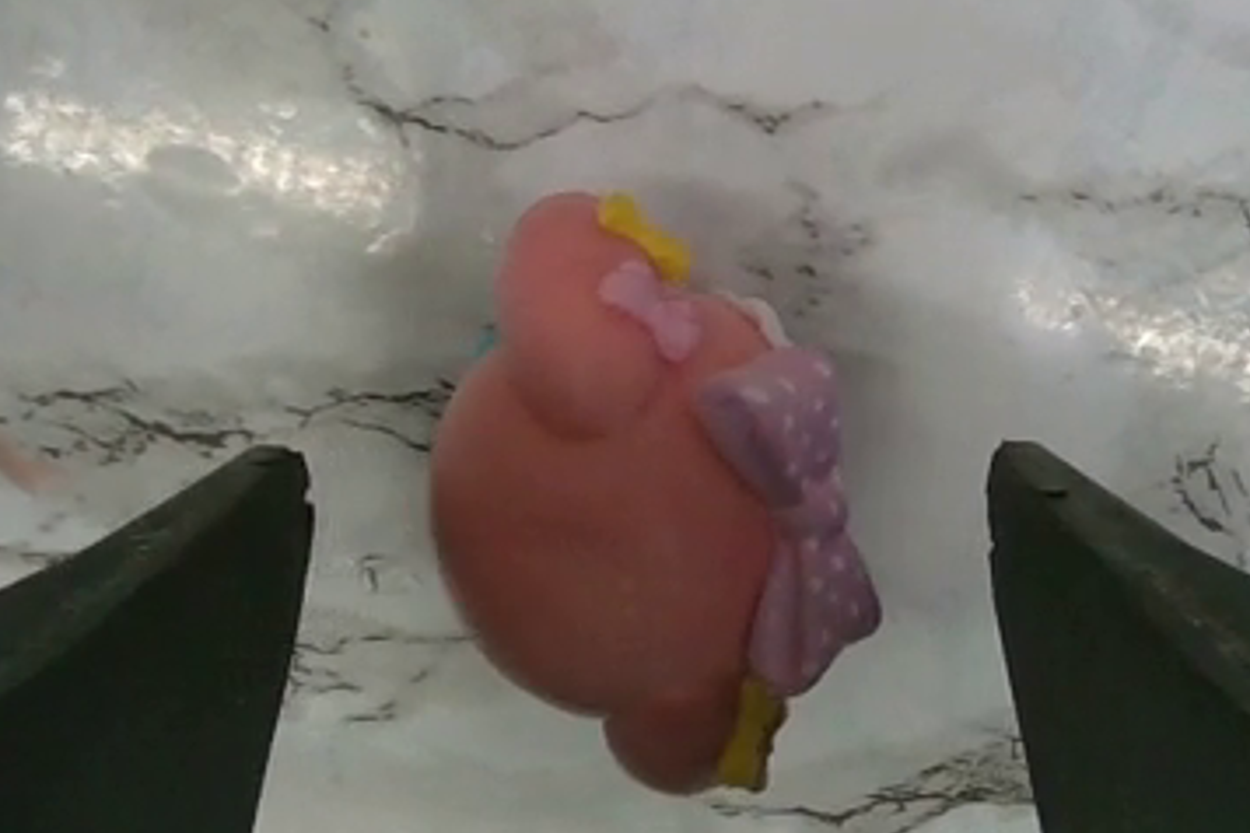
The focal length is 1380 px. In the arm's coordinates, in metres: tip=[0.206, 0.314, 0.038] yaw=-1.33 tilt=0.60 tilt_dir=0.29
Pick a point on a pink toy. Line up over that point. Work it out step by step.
Pink toy: at (639, 502)
Going straight down, the gripper lands at: (643, 482)
Error right in the image ≈ 0.001 m
Error up in the image ≈ 0.010 m
Image right, in the arm's axes = (cos(yaw), sin(yaw)) = (cos(-1.33), sin(-1.33)) = (0.238, -0.971)
Image up, in the arm's axes = (-sin(yaw), cos(yaw)) = (0.971, 0.238)
Move = error right × image right + error up × image up = 0.001 × (0.238, -0.971) + 0.010 × (0.971, 0.238) = (0.010, 0.001) m
Goal = tip + move = (0.206, 0.314) + (0.010, 0.001) = (0.216, 0.315) m
Length of the move = √(0.010² + 0.001²) = 0.010 m
Lined up before the move (within 0.02 m)? 0.010 < 0.02, so yes
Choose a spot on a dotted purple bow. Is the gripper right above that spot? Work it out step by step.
Dotted purple bow: at (772, 414)
Going straight down, the gripper lands at: (643, 482)
Error right in the image ≈ 0.013 m
Error up in the image ≈ 0.018 m
Image right, in the arm's axes = (cos(yaw), sin(yaw)) = (cos(-1.33), sin(-1.33)) = (0.238, -0.971)
Image up, in the arm's axes = (-sin(yaw), cos(yaw)) = (0.971, 0.238)
Move = error right × image right + error up × image up = 0.013 × (0.238, -0.971) + 0.018 × (0.971, 0.238) = (0.021, -0.008) m
Goal = tip + move = (0.206, 0.314) + (0.021, -0.008) = (0.227, 0.306) m
Length of the move = √(0.021² + (-0.008)²) = 0.022 m
Lined up (within 0.02 m)? 0.022 ≥ 0.02, so no
